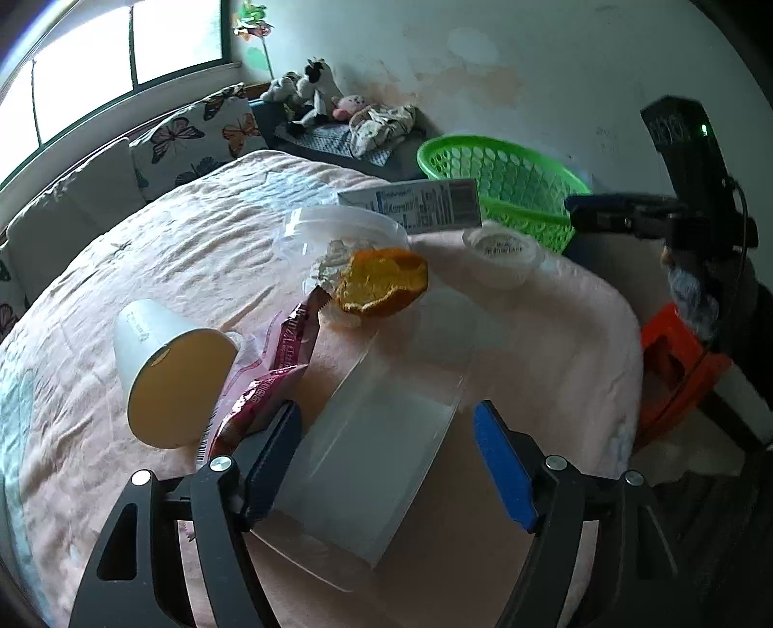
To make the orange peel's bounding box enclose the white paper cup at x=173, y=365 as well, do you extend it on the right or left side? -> Left
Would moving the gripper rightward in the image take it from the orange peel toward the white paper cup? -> No
